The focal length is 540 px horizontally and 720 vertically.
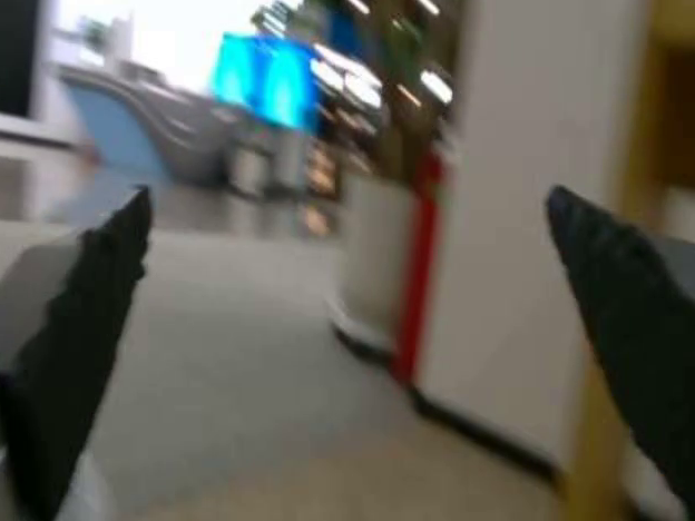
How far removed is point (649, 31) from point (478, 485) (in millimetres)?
772

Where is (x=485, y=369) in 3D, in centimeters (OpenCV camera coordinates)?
(36.5, 21.6, 147.2)

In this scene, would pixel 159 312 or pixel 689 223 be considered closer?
pixel 689 223

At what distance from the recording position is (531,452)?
1392 mm

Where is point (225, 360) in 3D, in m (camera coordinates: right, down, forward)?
(-0.353, 0.213, 1.527)

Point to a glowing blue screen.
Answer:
(264, 80)

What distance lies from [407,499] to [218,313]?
1.049 m

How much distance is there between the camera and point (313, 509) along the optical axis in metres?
0.979

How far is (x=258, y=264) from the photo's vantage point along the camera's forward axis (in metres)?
2.806

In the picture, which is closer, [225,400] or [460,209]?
[225,400]

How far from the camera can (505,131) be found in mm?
1451

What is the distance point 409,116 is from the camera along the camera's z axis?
2.006 metres

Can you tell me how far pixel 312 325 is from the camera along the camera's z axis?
201.3 cm

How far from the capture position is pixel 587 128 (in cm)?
132.9

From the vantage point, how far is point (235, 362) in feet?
5.003

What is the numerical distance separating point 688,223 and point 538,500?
0.566 meters

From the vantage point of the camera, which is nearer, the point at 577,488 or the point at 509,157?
the point at 577,488

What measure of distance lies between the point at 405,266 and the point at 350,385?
1.512ft
